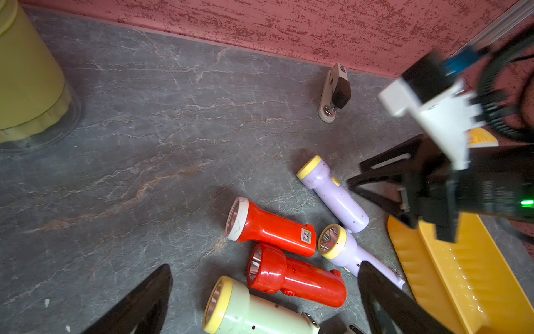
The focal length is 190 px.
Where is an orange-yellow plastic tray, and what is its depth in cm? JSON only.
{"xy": [464, 284], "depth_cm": 33.7}
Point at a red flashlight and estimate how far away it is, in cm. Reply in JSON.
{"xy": [277, 273], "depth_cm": 20.3}
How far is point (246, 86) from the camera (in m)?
0.355
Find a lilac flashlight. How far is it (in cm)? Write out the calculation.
Location: (314, 174)
Edge pixels: (306, 164), (363, 229)
Size in pixels = sqrt((363 - 306)**2 + (229 - 164)**2) = 86 px
Real size ~ 12.0 cm
Depth = focal length * real size / size in pixels = 190 * 12.0 / 86 = 26.5 cm
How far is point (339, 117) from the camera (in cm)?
41.2
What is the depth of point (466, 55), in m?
0.144
